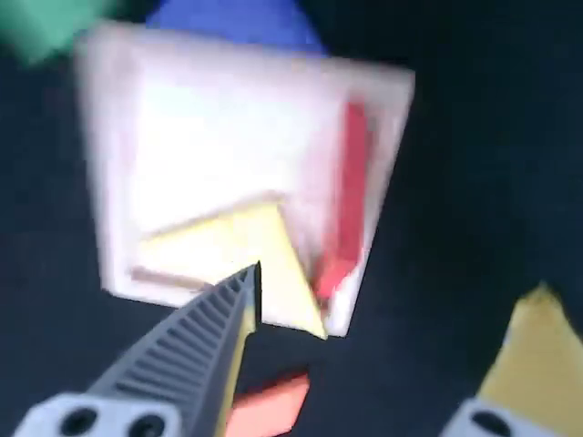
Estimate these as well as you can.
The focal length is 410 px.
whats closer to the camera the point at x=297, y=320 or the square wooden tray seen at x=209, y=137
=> The square wooden tray seen at x=209, y=137
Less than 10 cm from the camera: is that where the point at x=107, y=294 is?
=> No
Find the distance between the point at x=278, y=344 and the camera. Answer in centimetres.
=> 22.6 cm
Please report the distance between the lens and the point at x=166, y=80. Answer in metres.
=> 0.169 m
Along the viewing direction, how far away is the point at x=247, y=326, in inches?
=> 4.4 in
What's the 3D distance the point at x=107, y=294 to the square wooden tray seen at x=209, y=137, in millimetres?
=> 104 mm
